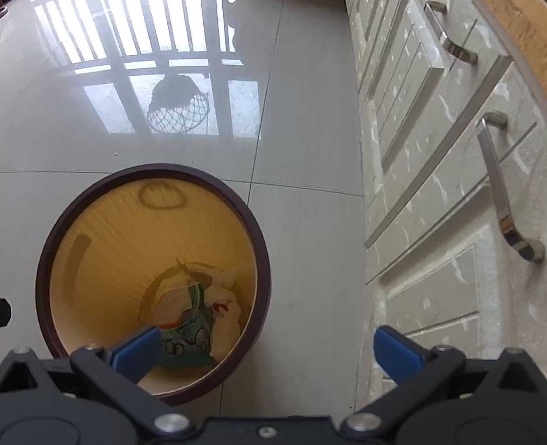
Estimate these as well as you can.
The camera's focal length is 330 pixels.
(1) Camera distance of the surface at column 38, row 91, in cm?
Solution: 77.2 cm
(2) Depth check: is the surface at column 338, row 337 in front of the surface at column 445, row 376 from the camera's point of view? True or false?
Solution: False
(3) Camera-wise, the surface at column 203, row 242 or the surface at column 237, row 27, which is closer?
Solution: The surface at column 203, row 242
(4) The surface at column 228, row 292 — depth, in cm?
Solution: 50.5 cm
